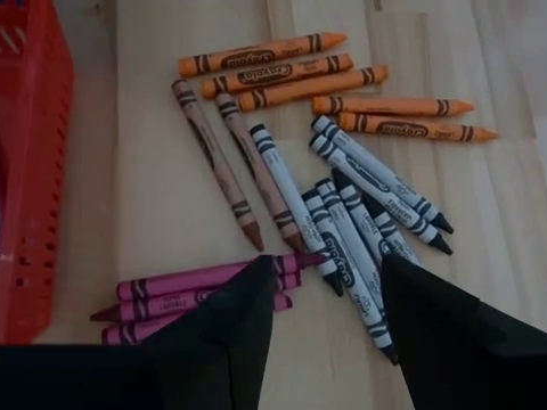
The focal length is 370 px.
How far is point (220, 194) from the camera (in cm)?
17.9
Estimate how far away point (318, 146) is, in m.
0.19
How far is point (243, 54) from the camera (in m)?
0.19
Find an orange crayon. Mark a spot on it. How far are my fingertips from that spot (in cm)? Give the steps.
Where the fingertips would meet: at (329, 270), depth ≈ 10.9 cm
Orange crayon: at (307, 44), depth ≈ 19.5 cm
Ahead = object depth - fingertip depth = 19.5 - 10.9 = 8.6 cm
Right of the fingertips ≈ -0.3 cm
Down from the fingertips ≈ -10.4 cm
Total distance = sqrt(ahead^2 + right^2 + down^2) = sqrt(8.6^2 + (-0.3)^2 + (-10.4)^2) = 13.5 cm
